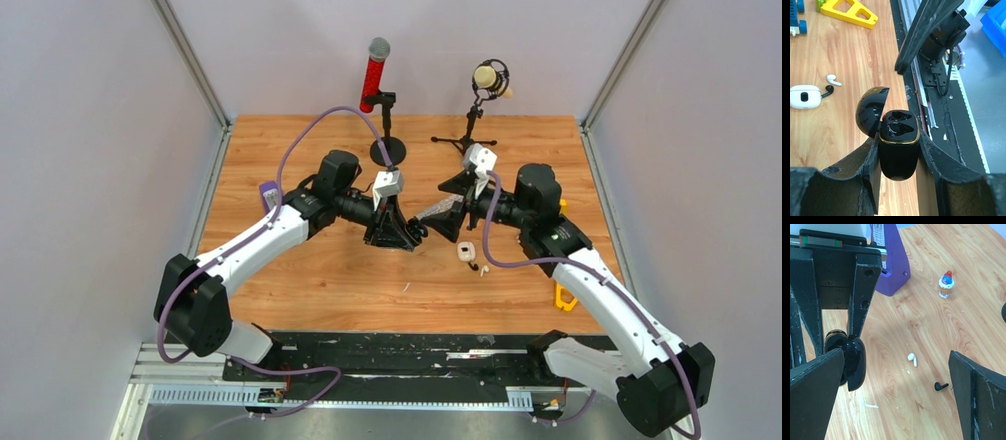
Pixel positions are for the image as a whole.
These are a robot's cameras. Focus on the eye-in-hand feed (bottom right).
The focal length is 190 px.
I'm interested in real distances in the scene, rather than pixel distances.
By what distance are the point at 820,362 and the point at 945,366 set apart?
359 mm

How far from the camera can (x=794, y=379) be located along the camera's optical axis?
0.291 ft

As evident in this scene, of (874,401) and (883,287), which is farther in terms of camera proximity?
(883,287)

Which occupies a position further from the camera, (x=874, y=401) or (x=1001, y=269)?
(x=1001, y=269)

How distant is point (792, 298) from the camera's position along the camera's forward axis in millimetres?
577

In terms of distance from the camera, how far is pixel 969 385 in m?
0.10

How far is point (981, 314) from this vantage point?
497 millimetres

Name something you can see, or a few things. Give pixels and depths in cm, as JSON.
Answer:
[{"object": "case", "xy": [853, 361], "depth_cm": 17.1}, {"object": "black earbud", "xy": [937, 386], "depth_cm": 40.1}, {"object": "small figurine", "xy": [945, 284], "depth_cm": 48.7}, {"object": "white earbud", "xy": [912, 358], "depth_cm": 43.6}]

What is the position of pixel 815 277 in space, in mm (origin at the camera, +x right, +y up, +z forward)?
(-64, 42, 151)

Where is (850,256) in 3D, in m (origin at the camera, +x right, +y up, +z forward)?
(-0.037, 0.060, 0.152)

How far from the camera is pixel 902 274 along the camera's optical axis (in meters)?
0.54

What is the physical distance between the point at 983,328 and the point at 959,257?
0.27 m

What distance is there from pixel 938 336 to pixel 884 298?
0.19 metres

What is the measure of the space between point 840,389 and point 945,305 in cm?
33.4

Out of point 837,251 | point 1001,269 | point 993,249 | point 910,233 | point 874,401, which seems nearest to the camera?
point 837,251

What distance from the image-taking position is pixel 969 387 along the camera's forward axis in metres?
0.10

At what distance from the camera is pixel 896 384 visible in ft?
1.37

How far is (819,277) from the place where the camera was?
0.17 metres
